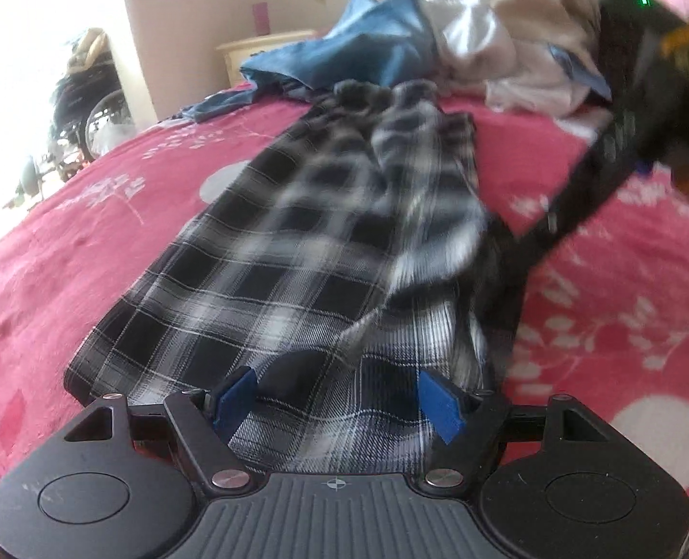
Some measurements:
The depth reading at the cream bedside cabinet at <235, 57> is 50.5 in.
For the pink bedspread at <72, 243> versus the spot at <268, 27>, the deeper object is the spot at <268, 27>.
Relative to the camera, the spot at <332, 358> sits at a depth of 6.6 in.
